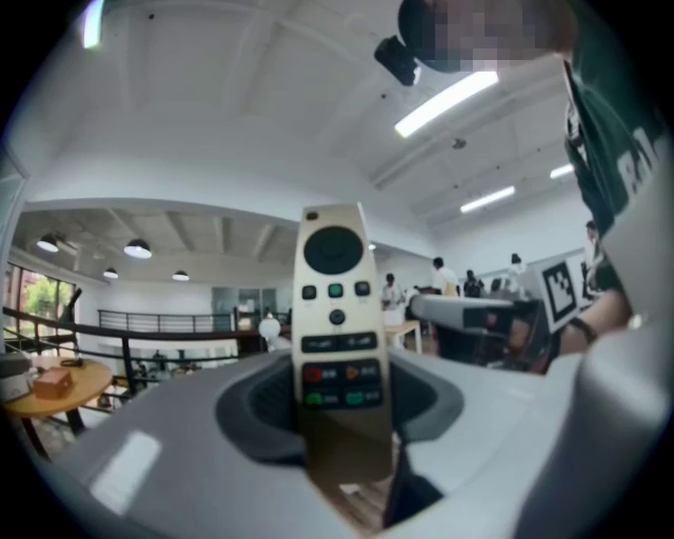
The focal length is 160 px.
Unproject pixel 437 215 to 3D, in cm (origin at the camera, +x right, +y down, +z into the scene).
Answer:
(285.9, -153.0, 396.6)

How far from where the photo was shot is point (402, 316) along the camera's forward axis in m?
2.450

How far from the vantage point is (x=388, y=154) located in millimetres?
2389

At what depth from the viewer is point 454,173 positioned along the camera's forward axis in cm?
255.5

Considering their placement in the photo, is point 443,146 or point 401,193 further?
point 401,193

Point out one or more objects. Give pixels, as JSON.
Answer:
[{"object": "remote control", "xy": [336, 304]}]

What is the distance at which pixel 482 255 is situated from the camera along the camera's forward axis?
10.832ft

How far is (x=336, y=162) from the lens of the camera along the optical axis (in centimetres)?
241.1

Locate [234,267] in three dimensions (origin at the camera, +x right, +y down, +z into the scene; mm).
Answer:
(-4199, -35, 5822)

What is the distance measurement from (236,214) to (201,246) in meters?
5.032

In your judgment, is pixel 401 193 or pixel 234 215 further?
pixel 401 193

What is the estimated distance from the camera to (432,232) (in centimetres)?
436.1

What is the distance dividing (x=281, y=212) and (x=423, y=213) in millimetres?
3580

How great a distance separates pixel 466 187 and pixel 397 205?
1.734m

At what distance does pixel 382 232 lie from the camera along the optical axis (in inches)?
105.62

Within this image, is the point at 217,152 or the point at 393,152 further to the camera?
the point at 393,152

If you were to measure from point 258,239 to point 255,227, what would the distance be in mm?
745

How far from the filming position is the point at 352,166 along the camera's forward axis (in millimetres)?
2644
